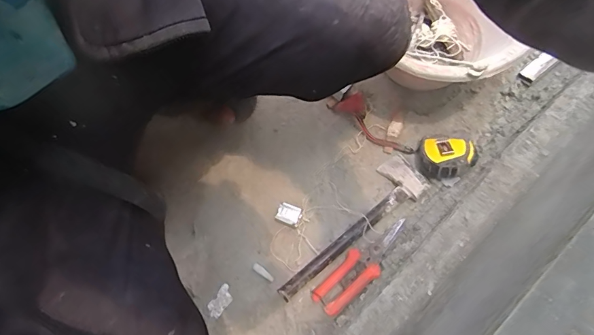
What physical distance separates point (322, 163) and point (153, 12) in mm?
354

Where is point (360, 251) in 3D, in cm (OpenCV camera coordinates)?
(9.3, 12.3, 56.8)

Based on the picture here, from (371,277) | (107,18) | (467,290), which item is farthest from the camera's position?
(371,277)

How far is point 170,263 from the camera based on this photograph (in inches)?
16.19

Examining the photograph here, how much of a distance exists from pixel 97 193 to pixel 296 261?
1.029ft

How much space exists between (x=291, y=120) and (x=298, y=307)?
0.29m

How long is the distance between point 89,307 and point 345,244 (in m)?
0.34

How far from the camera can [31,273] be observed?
1.080 feet

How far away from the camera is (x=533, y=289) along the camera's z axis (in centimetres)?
32.7

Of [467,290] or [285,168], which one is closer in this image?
[467,290]

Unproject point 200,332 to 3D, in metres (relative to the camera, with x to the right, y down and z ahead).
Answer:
(-0.103, 0.175, 0.413)

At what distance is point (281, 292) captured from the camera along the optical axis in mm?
538

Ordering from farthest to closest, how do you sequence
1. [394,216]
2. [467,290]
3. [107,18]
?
[394,216] → [467,290] → [107,18]

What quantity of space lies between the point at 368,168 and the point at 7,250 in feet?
1.53

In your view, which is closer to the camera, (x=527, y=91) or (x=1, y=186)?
(x=1, y=186)

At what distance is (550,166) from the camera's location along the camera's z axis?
534mm

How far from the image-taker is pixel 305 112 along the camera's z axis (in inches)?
25.53

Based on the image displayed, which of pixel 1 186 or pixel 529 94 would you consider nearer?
pixel 1 186

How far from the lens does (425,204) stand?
0.59 metres

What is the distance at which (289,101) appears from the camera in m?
0.65

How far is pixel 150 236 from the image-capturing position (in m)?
0.40

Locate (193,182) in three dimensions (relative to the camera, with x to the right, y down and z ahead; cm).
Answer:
(-16.5, 2.4, 61.9)

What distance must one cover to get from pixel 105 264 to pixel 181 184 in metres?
0.28
